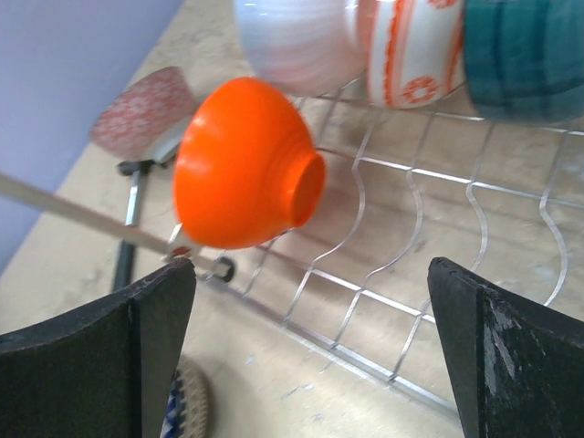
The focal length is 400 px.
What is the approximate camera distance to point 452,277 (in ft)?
0.404

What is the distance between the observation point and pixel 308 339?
0.951 feet

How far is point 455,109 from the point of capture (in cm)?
29.1

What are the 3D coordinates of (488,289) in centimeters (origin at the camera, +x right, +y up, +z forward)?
(5.4, -1.9, 10.4)

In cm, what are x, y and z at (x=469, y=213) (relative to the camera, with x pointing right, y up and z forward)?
(12.0, 0.4, 26.0)

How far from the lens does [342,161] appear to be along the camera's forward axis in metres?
0.329

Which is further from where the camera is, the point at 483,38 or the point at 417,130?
the point at 417,130

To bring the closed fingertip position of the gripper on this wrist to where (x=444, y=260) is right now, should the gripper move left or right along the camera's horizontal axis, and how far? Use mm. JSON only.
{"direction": "right", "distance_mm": 47}

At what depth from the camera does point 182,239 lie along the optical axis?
0.297m

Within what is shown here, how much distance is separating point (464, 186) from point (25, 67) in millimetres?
539

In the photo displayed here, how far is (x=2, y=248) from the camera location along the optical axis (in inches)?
23.01

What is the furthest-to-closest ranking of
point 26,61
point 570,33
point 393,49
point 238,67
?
point 26,61 > point 238,67 > point 393,49 > point 570,33

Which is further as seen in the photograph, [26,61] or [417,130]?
[26,61]

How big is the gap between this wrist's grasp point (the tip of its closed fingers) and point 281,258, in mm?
180

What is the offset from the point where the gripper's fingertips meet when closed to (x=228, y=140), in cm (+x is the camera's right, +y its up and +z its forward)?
(-4.0, 5.9, 6.1)

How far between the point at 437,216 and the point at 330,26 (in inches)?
5.58

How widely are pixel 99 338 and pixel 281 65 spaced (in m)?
0.205

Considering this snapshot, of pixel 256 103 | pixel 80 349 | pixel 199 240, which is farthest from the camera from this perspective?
pixel 199 240

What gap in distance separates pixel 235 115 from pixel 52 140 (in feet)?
1.523

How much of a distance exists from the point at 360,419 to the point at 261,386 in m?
0.082

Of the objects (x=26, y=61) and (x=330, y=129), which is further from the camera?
(x=26, y=61)

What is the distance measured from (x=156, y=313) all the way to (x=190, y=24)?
1.677 ft

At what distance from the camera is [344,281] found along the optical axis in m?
0.290

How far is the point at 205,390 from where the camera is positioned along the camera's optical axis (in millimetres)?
322

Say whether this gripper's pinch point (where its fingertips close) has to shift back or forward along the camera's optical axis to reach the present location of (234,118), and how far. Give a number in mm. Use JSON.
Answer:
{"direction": "forward", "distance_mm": 64}

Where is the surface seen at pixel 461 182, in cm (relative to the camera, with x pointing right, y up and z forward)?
(11.8, 2.5, 27.0)

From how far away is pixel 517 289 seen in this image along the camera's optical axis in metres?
0.230
